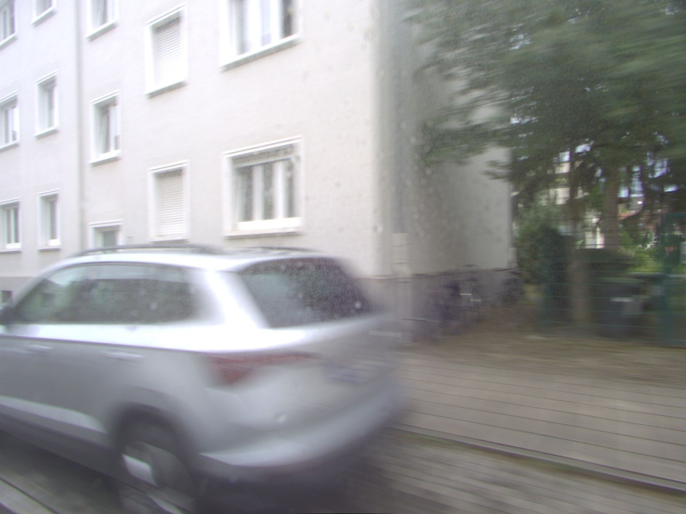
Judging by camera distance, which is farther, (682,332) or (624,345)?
(682,332)

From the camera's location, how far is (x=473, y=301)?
352 inches

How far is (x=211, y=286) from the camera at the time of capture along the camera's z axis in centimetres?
221

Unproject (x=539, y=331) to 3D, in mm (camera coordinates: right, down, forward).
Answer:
(3525, 1295, 7547)

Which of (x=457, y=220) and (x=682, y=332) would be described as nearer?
(x=682, y=332)

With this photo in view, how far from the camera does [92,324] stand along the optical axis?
2.56 meters

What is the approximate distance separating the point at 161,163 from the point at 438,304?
6504 millimetres

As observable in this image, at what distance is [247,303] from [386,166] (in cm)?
494

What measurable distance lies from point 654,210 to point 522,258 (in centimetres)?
568

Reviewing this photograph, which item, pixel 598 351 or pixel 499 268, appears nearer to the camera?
pixel 598 351

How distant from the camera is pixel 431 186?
831 cm

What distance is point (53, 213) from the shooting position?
1234 centimetres

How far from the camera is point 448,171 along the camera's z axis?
9179 mm

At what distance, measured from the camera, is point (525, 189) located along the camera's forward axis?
20889 mm

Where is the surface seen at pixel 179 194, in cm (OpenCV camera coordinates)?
(-350, -129, 906)

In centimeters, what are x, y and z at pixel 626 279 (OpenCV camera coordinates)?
(511, 38, 759)

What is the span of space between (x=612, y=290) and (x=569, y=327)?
1794 mm

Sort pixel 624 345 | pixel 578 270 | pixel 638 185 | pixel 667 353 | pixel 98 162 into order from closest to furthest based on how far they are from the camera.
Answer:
1. pixel 667 353
2. pixel 624 345
3. pixel 578 270
4. pixel 98 162
5. pixel 638 185

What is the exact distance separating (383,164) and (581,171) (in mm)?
3416

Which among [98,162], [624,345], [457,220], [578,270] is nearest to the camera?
[624,345]

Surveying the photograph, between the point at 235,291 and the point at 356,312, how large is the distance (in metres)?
0.73

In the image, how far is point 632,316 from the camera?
6.38 m

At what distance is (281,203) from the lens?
7610mm
